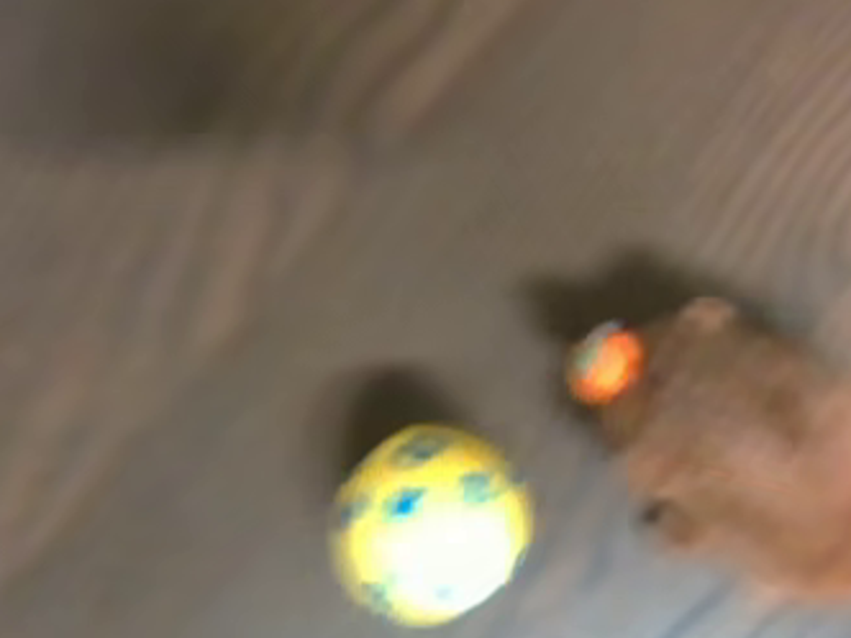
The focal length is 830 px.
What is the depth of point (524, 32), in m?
0.341
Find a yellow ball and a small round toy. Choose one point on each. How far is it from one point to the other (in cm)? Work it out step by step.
Yellow ball: pixel (431, 508), depth ~ 27.2 cm
Small round toy: pixel (608, 357), depth ~ 29.0 cm
Offset across the image ~ 7.9 cm
Depth offset = 29.0 - 27.2 = 1.8 cm
Total distance = sqrt(offset across the image**2 + depth offset**2) = sqrt(7.9**2 + 1.8**2) = 8.1 cm
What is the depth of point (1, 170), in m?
0.331
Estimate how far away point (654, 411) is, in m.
0.287
